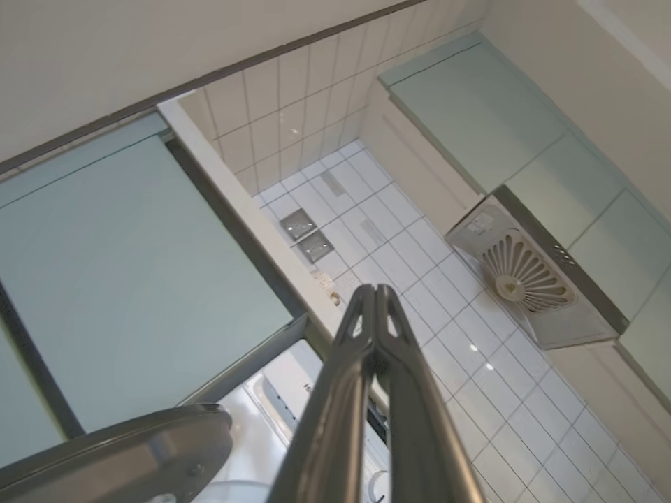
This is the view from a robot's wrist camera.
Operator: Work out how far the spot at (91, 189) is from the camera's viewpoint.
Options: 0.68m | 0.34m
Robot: 0.68m
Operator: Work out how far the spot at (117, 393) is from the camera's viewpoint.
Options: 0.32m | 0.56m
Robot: 0.56m
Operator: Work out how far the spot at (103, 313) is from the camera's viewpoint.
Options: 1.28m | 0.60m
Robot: 0.60m
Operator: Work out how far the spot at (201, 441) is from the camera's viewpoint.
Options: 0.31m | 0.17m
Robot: 0.31m
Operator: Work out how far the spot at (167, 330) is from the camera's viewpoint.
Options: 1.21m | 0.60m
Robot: 0.60m
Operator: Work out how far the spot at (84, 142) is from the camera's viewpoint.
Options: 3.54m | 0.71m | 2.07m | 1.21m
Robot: 0.71m
